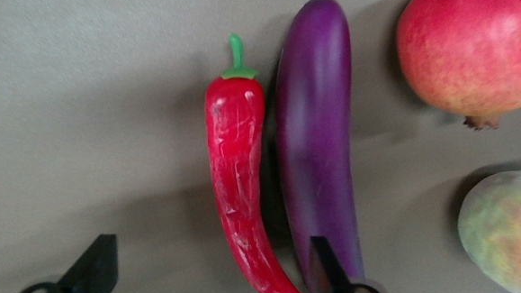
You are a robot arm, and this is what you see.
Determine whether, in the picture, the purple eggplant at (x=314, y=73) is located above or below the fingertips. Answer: above
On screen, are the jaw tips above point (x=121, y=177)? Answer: no
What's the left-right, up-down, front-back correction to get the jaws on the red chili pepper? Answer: right by 1.0 cm; up by 7.0 cm; forward by 1.6 cm
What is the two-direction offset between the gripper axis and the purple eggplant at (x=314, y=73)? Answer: right by 4.9 cm; up by 8.1 cm
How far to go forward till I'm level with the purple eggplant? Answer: approx. 1.3 cm
